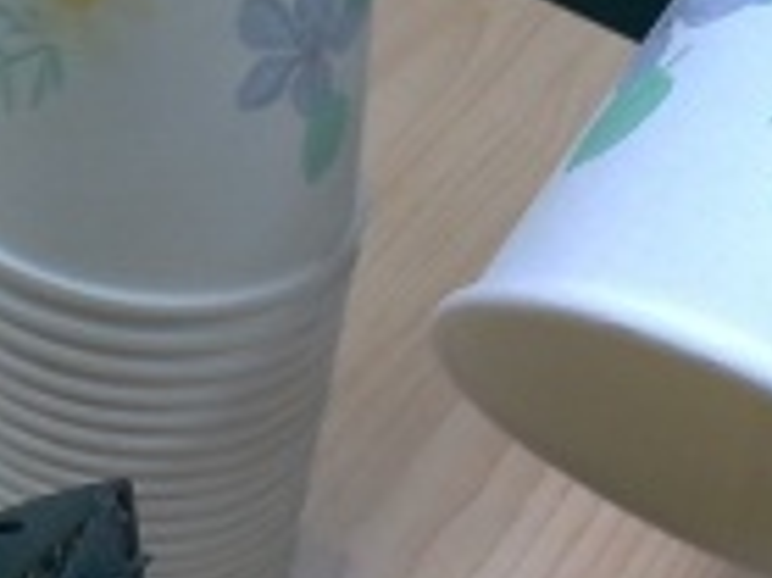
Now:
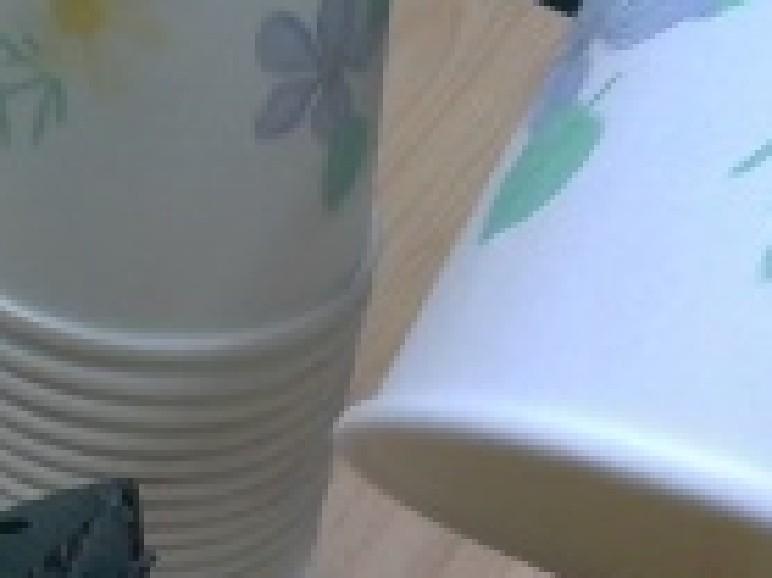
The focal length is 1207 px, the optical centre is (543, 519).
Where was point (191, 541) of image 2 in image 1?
[187, 493]
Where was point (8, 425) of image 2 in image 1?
[10, 375]
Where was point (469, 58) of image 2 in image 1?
[491, 59]
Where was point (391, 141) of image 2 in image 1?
[410, 136]
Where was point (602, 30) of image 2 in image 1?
moved
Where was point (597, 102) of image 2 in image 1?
moved
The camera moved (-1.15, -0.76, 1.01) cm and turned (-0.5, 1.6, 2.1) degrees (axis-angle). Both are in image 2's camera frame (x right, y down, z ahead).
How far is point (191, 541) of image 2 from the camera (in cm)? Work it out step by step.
Same point in image 1: (187, 493)
Lens distortion: small
With the camera's turn undone = (187, 493) rotated by (0.5, -1.6, -2.1) degrees = (149, 496)
Parallax in y = 496 - 541 = -45 px
Pixels from centre = 496 - 519 = -23 px
Depth = (focal length * move down - pixels from centre * move ahead) / parallax = (1207 * (-0.76) - (-23) * 1.01) / (-45) = (-917.32 - (-23.23)) / (-45) = -894.09 / (-45) = 19.9 cm
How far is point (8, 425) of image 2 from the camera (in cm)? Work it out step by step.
Same point in image 1: (10, 375)
Lens distortion: small
With the camera's turn undone = (10, 375) rotated by (0.5, -1.6, -2.1) degrees = (-37, 383)
Parallax in x = -37 - 8 = -45 px
Pixels from centre = -37 - 543 = -580 px
Depth = (focal length * move right - pixels from centre * move ahead) / parallax = (1207 * (-1.15) - (-580) * 1.01) / (-45) = (-1388.05 - (-585.8)) / (-45) = -802.25 / (-45) = 17.8 cm
